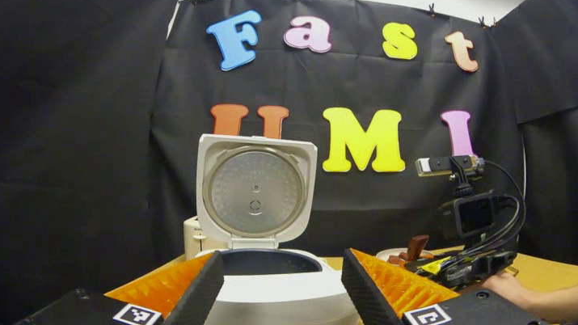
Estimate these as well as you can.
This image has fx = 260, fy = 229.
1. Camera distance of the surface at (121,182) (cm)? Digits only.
77.4
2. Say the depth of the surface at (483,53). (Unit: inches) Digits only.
33.8
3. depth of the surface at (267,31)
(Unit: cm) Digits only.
100.3
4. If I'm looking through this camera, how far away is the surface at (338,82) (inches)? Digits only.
38.6
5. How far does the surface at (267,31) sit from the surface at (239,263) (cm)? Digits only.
103.5
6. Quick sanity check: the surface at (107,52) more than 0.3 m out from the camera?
yes
